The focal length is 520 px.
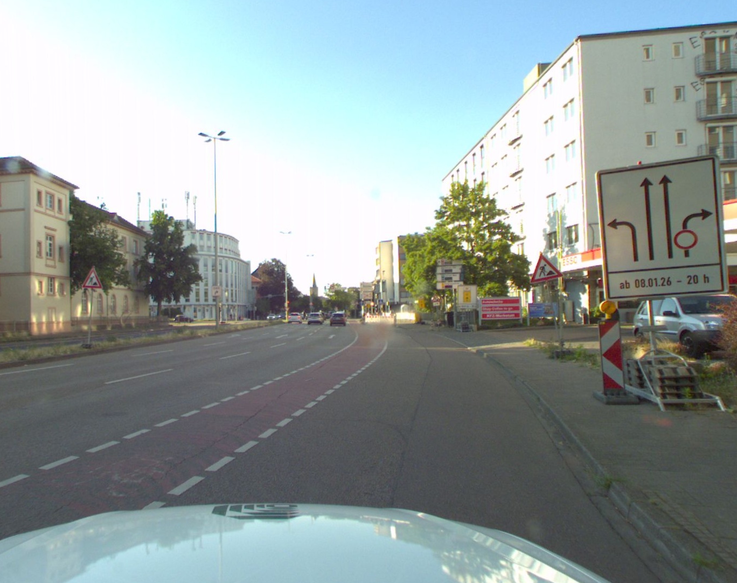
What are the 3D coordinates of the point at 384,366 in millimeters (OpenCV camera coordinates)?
(290, 2021, 14651)

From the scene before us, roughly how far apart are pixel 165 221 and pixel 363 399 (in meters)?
61.4

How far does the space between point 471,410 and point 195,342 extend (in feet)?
63.4

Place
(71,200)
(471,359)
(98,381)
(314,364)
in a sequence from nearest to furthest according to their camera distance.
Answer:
(98,381)
(314,364)
(471,359)
(71,200)

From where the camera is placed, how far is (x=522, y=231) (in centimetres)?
4826

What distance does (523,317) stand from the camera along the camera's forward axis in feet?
122

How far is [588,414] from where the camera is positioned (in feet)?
25.5

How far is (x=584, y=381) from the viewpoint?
11.2 metres

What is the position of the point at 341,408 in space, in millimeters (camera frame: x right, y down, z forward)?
(-493, 1806, 8257)

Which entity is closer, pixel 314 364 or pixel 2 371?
pixel 2 371

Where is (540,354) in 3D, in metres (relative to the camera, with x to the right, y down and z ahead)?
(5.09, 1.95, 18.04)

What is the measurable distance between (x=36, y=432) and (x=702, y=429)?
7799 mm

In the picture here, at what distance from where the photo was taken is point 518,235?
161ft

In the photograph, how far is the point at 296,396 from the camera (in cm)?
925

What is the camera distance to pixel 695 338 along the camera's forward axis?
13.7 metres

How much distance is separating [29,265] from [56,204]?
21.7ft

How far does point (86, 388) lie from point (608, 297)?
30.5 feet

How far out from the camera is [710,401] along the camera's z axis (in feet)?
27.1

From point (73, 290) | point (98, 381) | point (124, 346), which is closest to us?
point (98, 381)

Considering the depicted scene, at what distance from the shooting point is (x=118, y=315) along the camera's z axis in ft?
194

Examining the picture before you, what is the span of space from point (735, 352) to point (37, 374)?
43.7ft

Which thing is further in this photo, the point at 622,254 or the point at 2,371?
the point at 2,371

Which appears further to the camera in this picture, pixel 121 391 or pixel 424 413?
pixel 121 391
